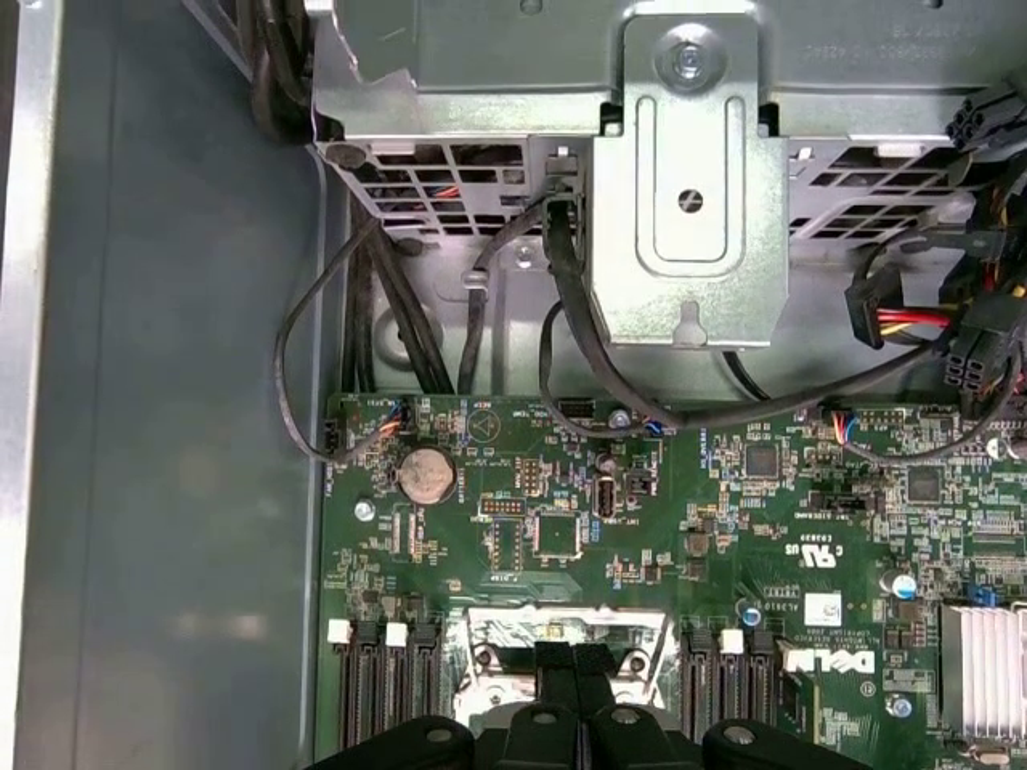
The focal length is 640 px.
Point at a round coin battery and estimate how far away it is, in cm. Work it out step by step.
Location: (424, 472)
Edges: (406, 496), (448, 454)
Size in the image = sqrt((448 - 406)^2 + (496 - 454)^2) = 59 px
Physical size ≈ 2.2 cm
Distance from the camera = focal length * physical size / size in the image = 640 * 2.2 / 59 = 23.9 cm
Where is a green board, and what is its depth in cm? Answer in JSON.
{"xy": [530, 482], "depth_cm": 23.6}
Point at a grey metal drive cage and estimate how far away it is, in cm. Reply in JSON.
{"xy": [690, 178], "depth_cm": 15.6}
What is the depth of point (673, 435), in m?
0.234
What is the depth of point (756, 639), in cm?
21.0
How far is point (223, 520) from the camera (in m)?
0.172
